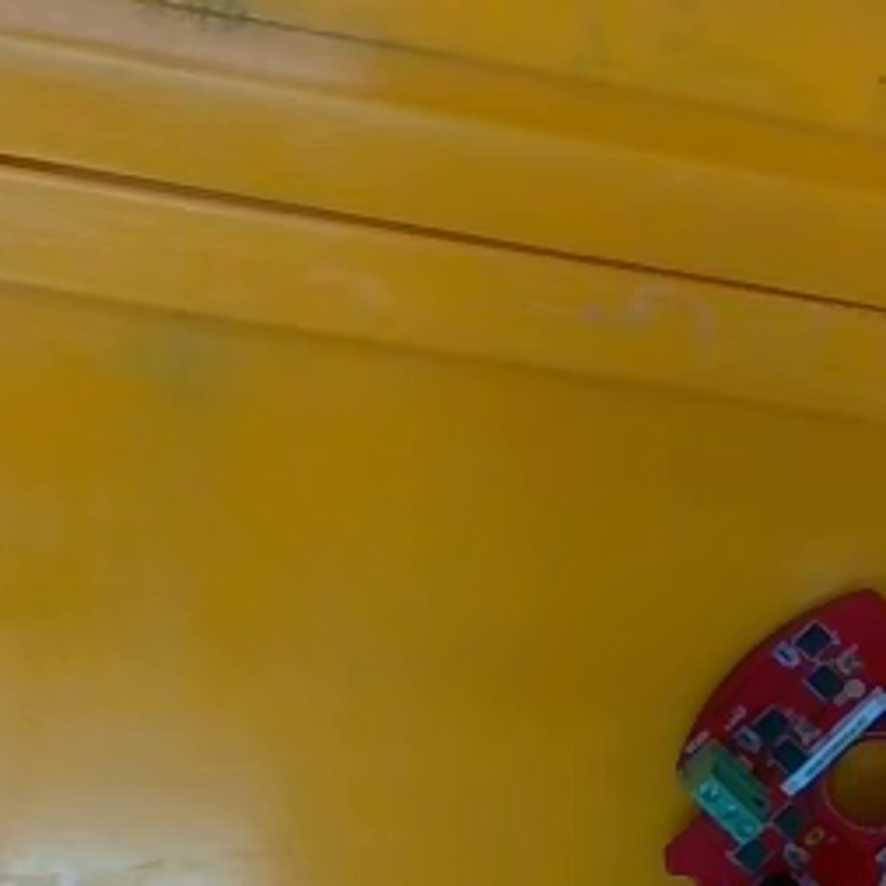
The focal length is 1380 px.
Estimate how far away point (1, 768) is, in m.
0.271
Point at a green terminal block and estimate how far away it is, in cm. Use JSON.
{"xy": [733, 796], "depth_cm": 26.2}
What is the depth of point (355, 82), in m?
0.224
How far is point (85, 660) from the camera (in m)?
0.265
